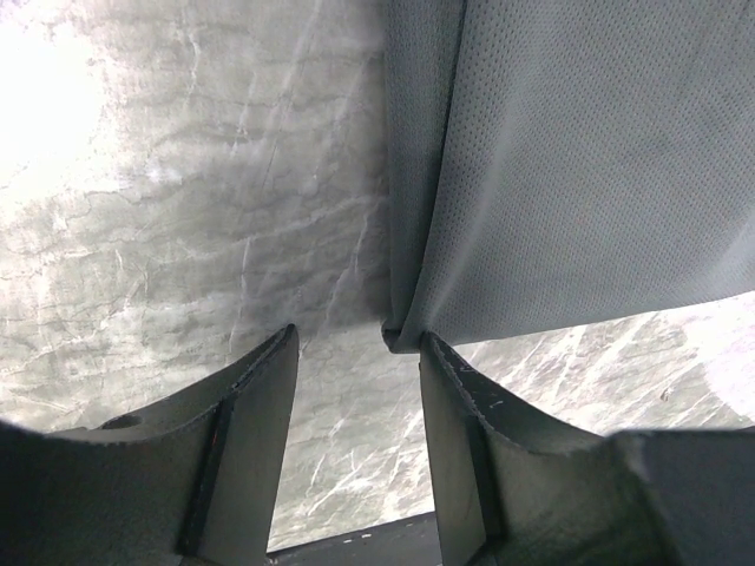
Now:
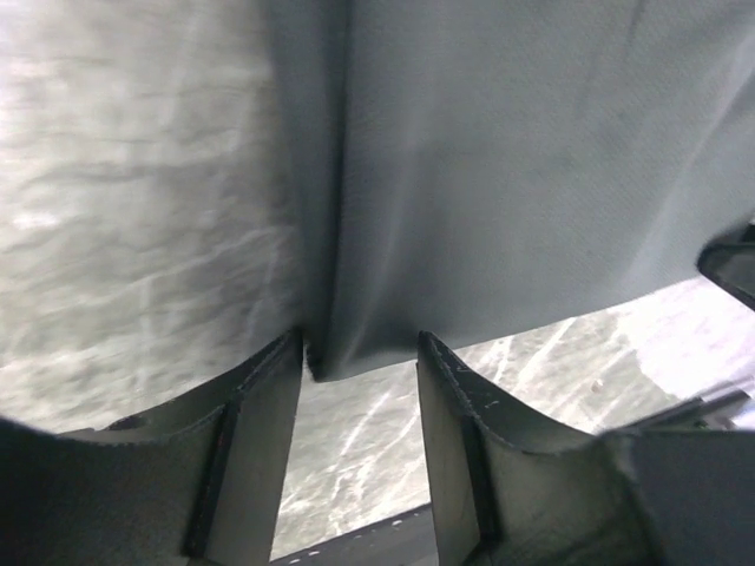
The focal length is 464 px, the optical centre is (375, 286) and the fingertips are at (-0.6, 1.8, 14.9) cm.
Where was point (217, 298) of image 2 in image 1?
[309, 263]
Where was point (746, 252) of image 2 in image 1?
out of view
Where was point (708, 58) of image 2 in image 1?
out of view
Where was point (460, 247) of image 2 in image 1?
[543, 229]
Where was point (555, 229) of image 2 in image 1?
[642, 214]
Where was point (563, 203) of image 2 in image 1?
[653, 187]
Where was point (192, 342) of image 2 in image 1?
[281, 305]
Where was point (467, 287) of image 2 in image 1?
[546, 271]
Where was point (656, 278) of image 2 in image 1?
[745, 279]
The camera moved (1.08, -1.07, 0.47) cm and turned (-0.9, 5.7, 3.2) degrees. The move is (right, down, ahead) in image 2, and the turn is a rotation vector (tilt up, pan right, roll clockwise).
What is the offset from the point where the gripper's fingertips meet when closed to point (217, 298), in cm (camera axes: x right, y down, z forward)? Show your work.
Match in image 1: (309, 263)
Lens distortion: small
Corrected for the turn = (309, 263) rotated by (0.9, -5.7, -3.2) degrees = (260, 260)
Disparity in x = 260 - 217 = 43 px
Pixels from centre = 260 - 375 = -115 px
Depth = (focal length × move right - pixels from centre × move ahead) / disparity = (464 × 1.08 - (-115) × 0.47) / 43 = (501.12 - (-54.05)) / 43 = 555.17 / 43 = 12.9 cm
Right of the camera = (x - centre x) × depth / focal length = (217 - 375) × 12.9 / 464 = -4.4 cm
Down from the camera = (y - centre y) × depth / focal length = (298 - 286) × 12.9 / 464 = 0.3 cm
Offset = (right, down, depth) - fingertips = (-4.4, 0.3, 12.9) - (-0.6, 1.8, 14.9) = (-3.8, -1.5, -2.0) cm
Between the fingers? no
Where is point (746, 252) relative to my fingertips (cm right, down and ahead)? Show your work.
Match in image 1: out of view, so can't triangulate
Estimated depth ≈ 18.9 cm
Right of the camera ≈ 15.3 cm
Down from the camera ≈ -1.4 cm
Offset = (right, down, depth) - fingertips = (15.3, -1.4, 18.9) - (-0.6, 1.8, 14.9) = (15.9, -3.2, 4.0) cm
Between the fingers? no
